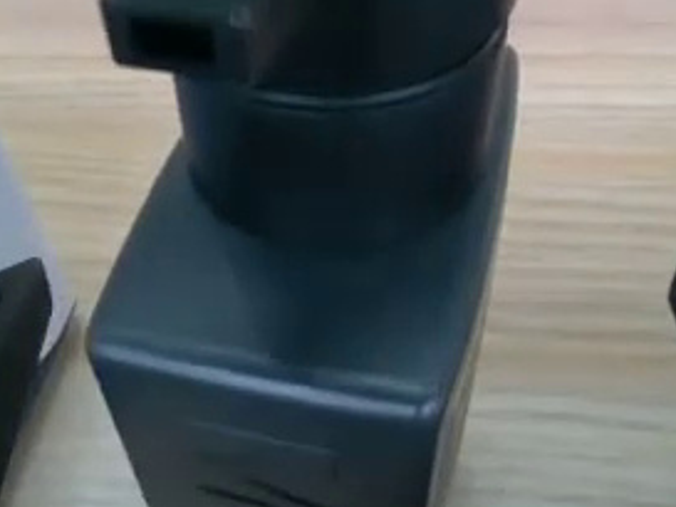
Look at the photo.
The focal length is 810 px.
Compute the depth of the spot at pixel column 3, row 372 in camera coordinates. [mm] 99
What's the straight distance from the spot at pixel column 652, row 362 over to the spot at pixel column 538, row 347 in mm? 27
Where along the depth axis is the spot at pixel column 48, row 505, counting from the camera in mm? 172
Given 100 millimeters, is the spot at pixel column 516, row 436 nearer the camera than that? no
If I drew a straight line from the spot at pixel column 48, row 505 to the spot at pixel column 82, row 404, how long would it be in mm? 26
